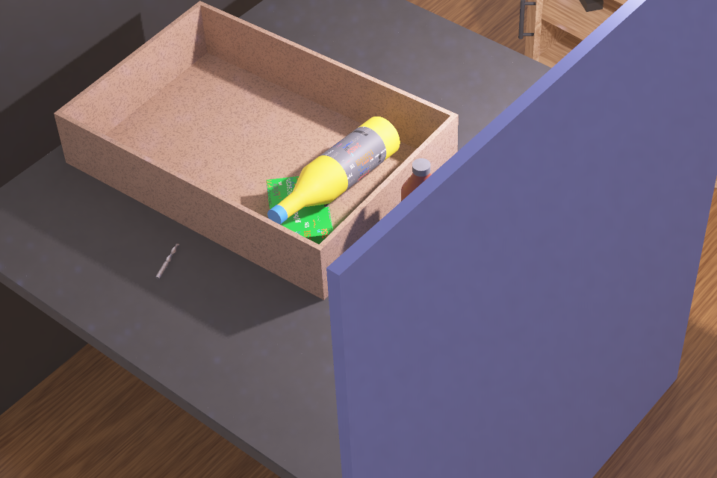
Question: Which of the two, the spot at pixel (608, 455) or the bottle seen at (340, 167), is further from the camera?
Answer: The spot at pixel (608, 455).

Question: how about the spot at pixel (393, 18), is it farther than 2 meters from the camera
Write 1 for yes and 0 for no.
Answer: 1

Question: Let me know the depth of the spot at pixel (206, 119). Use meters. No need to be exact.
Answer: About 2.7 meters.

Question: Give me the direct distance from the bottle seen at (340, 167) to the spot at pixel (106, 121). Use meters. No need to be exact.
Answer: About 0.5 meters.

Question: Would you say the spot at pixel (440, 151) lies more than 1.4 meters from where the camera is? Write 1 for yes and 0 for no.
Answer: 1

Question: At what distance from the camera does the spot at pixel (249, 249) appear, in meters? No need to be exact.
Answer: About 2.4 meters.

Question: What's the length of the vector from the spot at pixel (393, 18) to the spot at pixel (249, 249), in meters? No need to be exact.
Answer: About 0.7 meters.

Question: Estimate how far from the lens the spot at pixel (106, 121) is. Use meters. No need to be exact.
Answer: About 2.7 meters.

